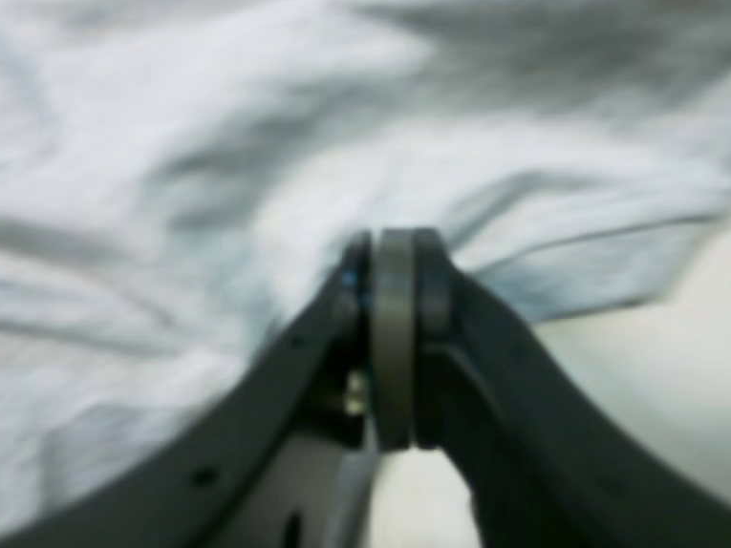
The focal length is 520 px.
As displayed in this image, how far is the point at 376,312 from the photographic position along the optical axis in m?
0.091

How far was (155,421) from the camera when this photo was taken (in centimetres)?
16.2

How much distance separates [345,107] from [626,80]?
0.249ft

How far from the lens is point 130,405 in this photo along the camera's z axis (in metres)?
0.163

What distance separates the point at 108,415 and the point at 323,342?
0.111 meters

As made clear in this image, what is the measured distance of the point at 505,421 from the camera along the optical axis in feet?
0.217

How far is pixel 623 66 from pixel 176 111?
12.0cm

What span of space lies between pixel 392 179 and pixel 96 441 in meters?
0.120

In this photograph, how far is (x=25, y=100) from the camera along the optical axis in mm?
154

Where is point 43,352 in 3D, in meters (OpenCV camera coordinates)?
(-0.095, 0.024, 0.162)

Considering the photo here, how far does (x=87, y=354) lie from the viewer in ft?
0.529

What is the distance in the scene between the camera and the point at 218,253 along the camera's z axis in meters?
0.154

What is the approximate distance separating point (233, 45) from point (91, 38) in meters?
0.041

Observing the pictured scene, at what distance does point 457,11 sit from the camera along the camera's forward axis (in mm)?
137

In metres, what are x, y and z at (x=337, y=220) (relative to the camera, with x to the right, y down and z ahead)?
(-0.007, -0.015, 0.149)

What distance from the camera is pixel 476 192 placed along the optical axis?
14.1 centimetres

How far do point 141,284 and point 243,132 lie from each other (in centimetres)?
5.2

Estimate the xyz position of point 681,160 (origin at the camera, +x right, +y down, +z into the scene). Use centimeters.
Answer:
(8.6, -3.1, 13.7)
